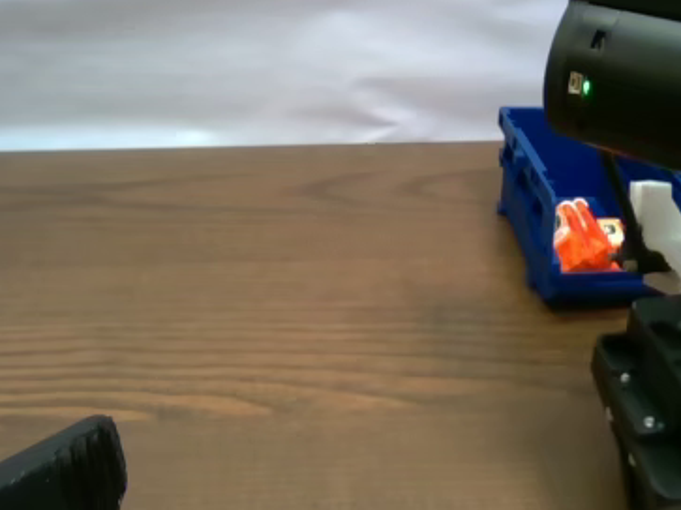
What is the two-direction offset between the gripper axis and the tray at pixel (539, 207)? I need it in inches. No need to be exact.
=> right by 3 in, then down by 3 in
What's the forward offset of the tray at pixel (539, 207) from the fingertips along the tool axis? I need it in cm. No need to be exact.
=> approximately 29 cm
